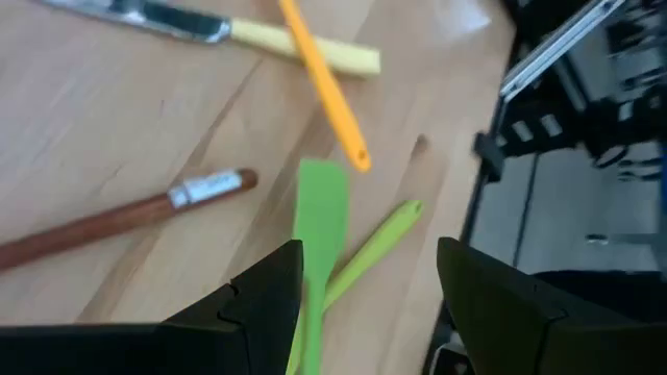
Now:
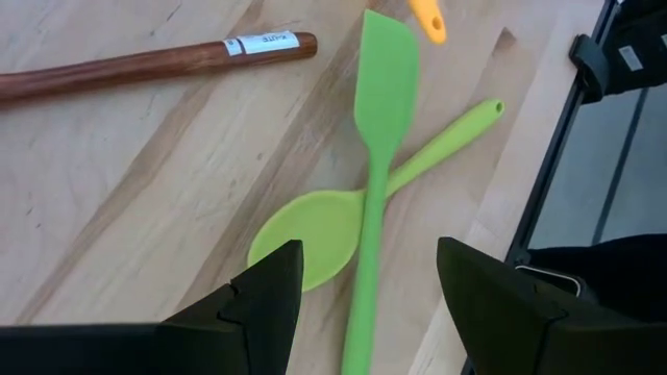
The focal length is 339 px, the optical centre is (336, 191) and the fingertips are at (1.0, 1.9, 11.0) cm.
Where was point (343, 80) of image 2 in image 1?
[282, 204]
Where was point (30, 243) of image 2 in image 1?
out of view
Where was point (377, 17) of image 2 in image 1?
[312, 164]
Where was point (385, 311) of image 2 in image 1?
out of view
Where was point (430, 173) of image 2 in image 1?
[363, 278]
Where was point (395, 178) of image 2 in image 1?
[331, 291]
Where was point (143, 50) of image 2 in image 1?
[88, 212]
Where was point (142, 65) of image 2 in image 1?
[87, 229]
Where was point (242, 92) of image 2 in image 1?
[187, 232]
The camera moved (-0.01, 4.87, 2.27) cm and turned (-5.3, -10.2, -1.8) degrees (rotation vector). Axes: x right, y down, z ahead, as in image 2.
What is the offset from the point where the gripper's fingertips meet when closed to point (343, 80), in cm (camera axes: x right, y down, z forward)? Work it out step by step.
Match in image 1: (282, 204)
Lens distortion: small
With the camera's turn undone = (282, 204) rotated by (5.3, 10.2, 1.8) degrees = (343, 172)
Shift in y = 172 - 80 = 92 px
Pixels from centre = 172 - 191 = -19 px
Depth = (focal length × move down - pixels from centre × move ahead) / shift = (339 × 4.87 - (-19) × 2.27) / 92 = (1650.93 - (-43.13)) / 92 = 1694.06 / 92 = 18.4 cm
Right of the camera = (x - centre x) × depth / focal length = (343 - 336) × 18.4 / 339 = 0.4 cm
Down from the camera = (y - centre y) × depth / focal length = (80 - 191) × 18.4 / 339 = -6.0 cm
From the fingertips = (right, down, depth) - fingertips = (0.4, -6.0, 18.4) - (1.0, 1.9, 11.0) = (-0.6, -7.9, 7.4) cm
If I closed now, would that point be between the fingertips? no
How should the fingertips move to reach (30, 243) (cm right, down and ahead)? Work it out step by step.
Match in image 1: out of view, so can't triangulate
Estimated depth ≈ 11.8 cm
Right of the camera = (x - centre x) × depth / focal length = (30 - 336) × 11.8 / 339 = -10.7 cm
Down from the camera = (y - centre y) × depth / focal length = (243 - 191) × 11.8 / 339 = 1.8 cm
From the fingertips = (right, down, depth) - fingertips = (-10.7, 1.8, 11.8) - (1.0, 1.9, 11.0) = (-11.7, -0.1, 0.8) cm
If I closed now, would that point be between the fingertips? no
